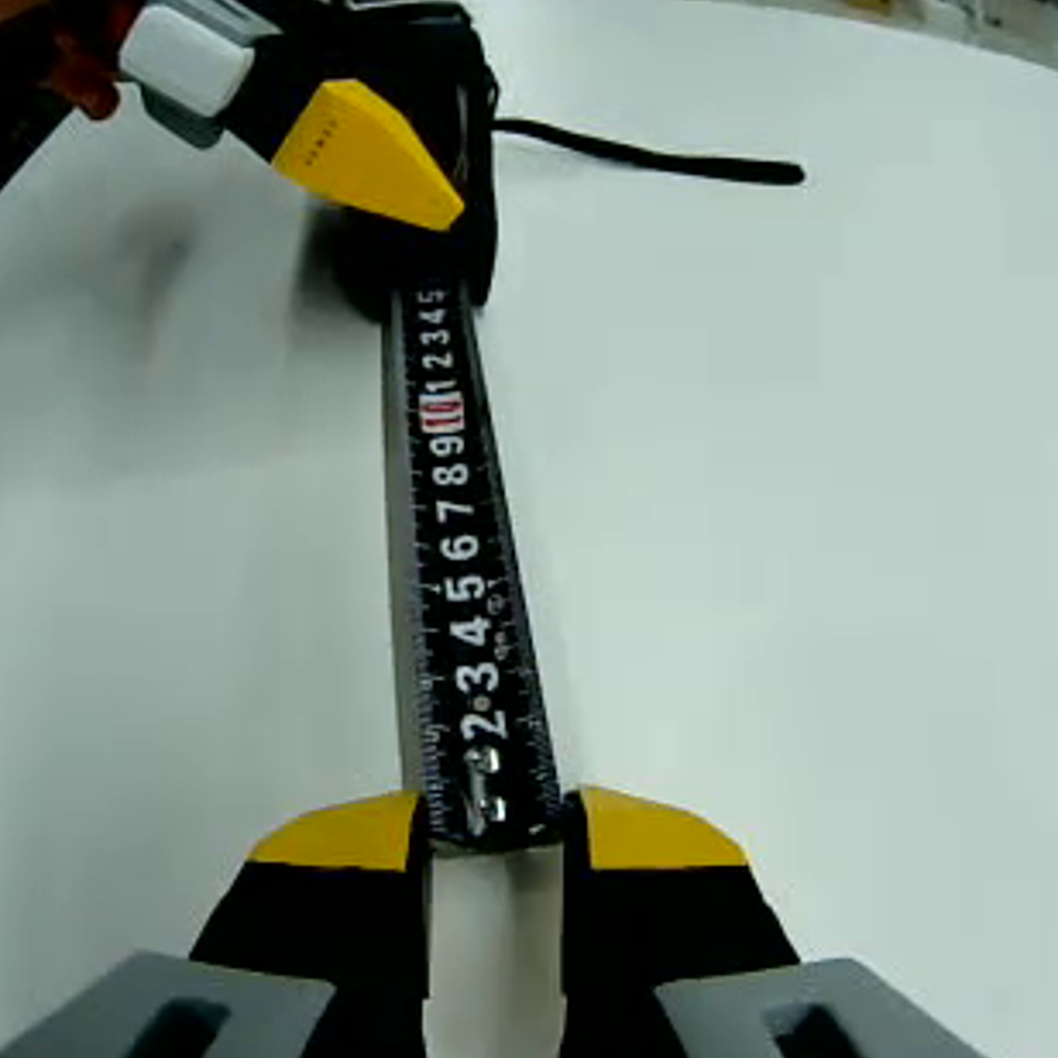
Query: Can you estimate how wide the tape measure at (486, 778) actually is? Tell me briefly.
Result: A grasp on the tape measure at (486, 778) requires a jaw opening of about 24mm.
